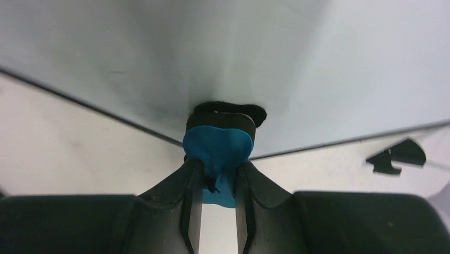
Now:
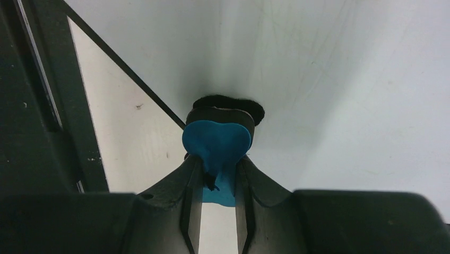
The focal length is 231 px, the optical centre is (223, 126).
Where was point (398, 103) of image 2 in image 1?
[350, 17]
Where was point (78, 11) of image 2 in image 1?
out of view
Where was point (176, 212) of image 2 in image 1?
on the gripper
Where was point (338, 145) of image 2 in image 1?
[288, 82]
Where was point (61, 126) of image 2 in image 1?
out of view
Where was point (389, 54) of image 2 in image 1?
out of view
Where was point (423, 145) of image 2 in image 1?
[379, 62]
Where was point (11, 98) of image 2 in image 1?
out of view
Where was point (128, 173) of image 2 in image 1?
[34, 178]
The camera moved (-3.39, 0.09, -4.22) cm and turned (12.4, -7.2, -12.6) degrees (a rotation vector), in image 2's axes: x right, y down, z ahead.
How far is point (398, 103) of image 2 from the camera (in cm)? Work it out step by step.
Match in image 1: (350, 17)
Lens distortion: small
Corrected for the turn = (350, 17) rotated by (-12.4, 7.2, 12.6) degrees = (397, 100)
Parallax in y = 100 − 103 = -3 px, too small to triangulate
Depth by eye ≈ 20.8 cm
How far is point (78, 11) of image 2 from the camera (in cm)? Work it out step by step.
Match in image 1: out of view, so can't triangulate
Depth by eye ≈ 14.6 cm
